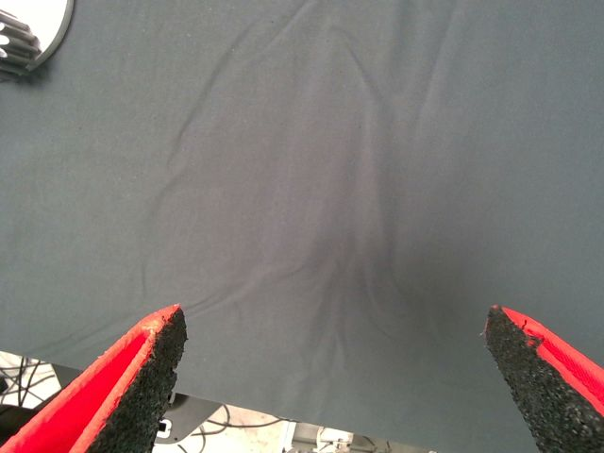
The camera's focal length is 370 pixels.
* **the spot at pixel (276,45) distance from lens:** 248 mm
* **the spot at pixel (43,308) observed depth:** 285 mm
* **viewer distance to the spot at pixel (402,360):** 305 mm
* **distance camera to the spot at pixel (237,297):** 290 mm
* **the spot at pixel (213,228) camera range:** 276 mm
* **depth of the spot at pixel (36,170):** 262 mm
